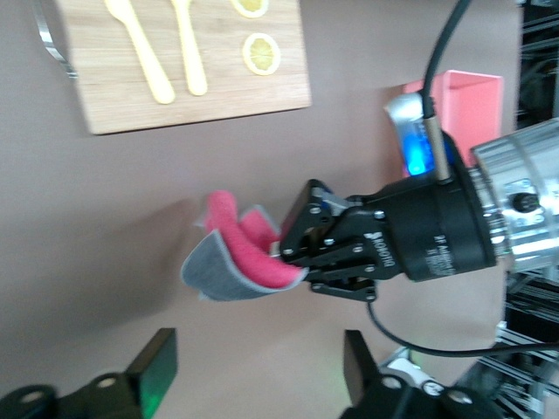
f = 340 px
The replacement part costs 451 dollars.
### How far is the cloth at pixel (240, 258) from where the picture was taken? (in inches)
The distance from the camera to the cloth at pixel (240, 258) is 12.3 inches.

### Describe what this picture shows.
A black and silver robot arm holds a pink and grey cloth above a table, near a wooden board with two wooden utensils and yellow citrus slices, while another gripper's fingers show at the bottom edge.

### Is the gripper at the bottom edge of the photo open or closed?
It is open, with its two fingers apart.

### Quick one: point (246, 295) nearer the lens than point (315, 124)?
yes

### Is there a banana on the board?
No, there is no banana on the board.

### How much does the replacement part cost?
It costs 451 dollars.

### Let me know the depth of point (16, 237). (in inches)
Relative to the camera, point (16, 237) sits at a depth of 14.0 inches.

